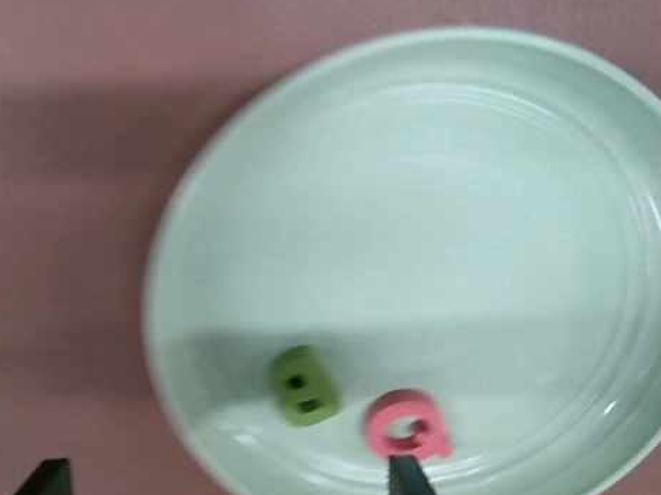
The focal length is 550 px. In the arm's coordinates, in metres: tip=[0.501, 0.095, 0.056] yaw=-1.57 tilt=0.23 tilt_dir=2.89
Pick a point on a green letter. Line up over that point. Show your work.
Green letter: pixel (304, 384)
Going straight down, the gripper lands at: (245, 368)
Gap right in the image ~ 0.023 m
Gap up in the image ~ -0.005 m
Image right, in the arm's axes = (cos(yaw), sin(yaw)) = (cos(-1.57), sin(-1.57)) = (0.001, -1.000)
Image up, in the arm's axes = (-sin(yaw), cos(yaw)) = (1.000, 0.001)
Move = gap right * image right + gap up * image up = 0.023 * (0.001, -1.000) + (-0.005) * (1.000, 0.001) = (-0.005, -0.023) m
Goal = tip + move = (0.501, 0.095) + (-0.005, -0.023) = (0.496, 0.072) m
Distance to move = sqrt((-0.005)**2 + (-0.023)**2) = 0.024 m
Lined up before the move (within 0.02 m)? 0.024 >= 0.02, so no
